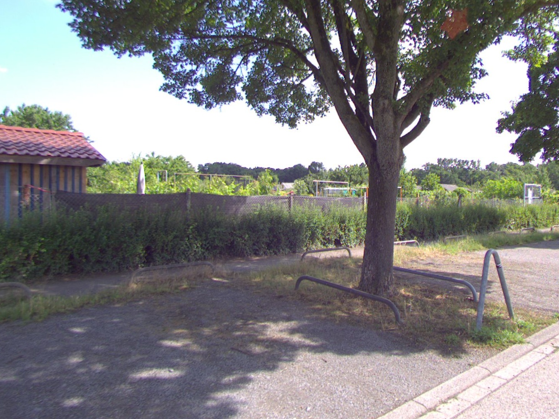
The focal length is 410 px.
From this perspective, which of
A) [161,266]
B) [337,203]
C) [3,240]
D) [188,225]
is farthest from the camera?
[337,203]

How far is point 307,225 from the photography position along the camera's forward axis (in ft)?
37.5

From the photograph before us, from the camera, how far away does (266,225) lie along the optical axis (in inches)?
418

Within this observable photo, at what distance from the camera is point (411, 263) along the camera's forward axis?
892 cm

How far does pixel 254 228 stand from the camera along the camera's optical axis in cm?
1038

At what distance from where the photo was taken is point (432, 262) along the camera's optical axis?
9.39 m

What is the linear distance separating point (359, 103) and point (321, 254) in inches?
210

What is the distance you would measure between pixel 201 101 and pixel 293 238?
168 inches

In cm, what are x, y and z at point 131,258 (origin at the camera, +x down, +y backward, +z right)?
(94, -847, -294)

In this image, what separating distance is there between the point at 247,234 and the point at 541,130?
591 inches

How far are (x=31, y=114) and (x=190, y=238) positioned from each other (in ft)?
127

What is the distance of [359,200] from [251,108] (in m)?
36.0

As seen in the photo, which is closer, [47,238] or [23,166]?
[47,238]

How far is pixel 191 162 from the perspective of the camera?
1679 inches

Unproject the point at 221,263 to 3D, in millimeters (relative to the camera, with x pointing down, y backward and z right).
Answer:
(1139, -9297, -1285)

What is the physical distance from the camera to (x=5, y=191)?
9.50 m

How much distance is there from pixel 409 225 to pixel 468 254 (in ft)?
11.9

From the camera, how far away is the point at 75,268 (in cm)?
811

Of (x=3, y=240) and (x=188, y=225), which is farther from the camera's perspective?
(x=188, y=225)

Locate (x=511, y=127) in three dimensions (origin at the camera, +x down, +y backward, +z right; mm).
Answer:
(-3628, -18354, 10687)

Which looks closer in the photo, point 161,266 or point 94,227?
point 94,227

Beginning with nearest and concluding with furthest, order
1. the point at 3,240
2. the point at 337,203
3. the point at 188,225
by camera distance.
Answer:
the point at 3,240
the point at 188,225
the point at 337,203

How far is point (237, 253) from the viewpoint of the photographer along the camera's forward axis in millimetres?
10206
